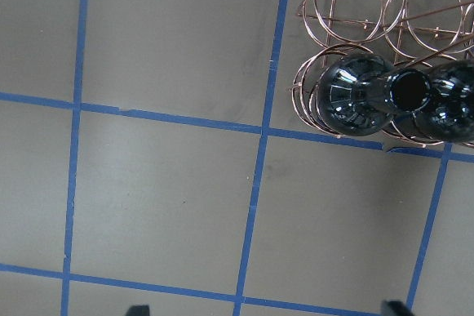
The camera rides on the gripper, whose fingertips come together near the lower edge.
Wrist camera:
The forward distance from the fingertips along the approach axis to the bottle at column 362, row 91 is 13 centimeters.
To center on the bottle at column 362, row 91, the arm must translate right.
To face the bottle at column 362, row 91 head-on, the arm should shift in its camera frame up.
